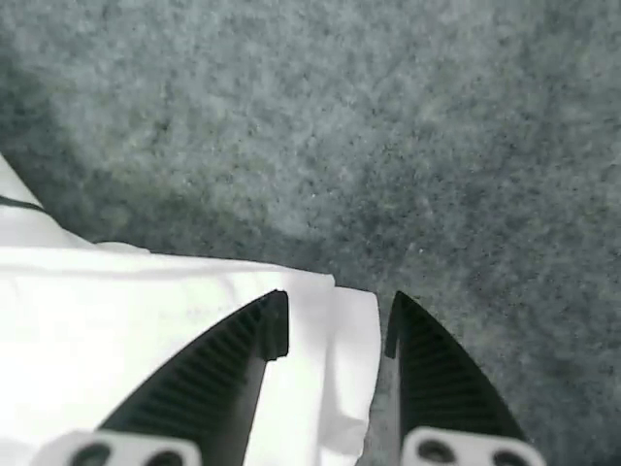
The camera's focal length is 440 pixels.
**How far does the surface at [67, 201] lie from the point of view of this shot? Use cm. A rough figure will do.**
15cm

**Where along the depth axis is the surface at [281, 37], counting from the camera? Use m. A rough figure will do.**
0.14m

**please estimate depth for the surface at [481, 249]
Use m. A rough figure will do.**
0.15m

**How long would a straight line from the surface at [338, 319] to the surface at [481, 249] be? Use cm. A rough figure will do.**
6cm

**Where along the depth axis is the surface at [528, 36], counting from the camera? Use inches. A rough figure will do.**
6in

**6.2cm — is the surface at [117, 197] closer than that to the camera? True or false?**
false

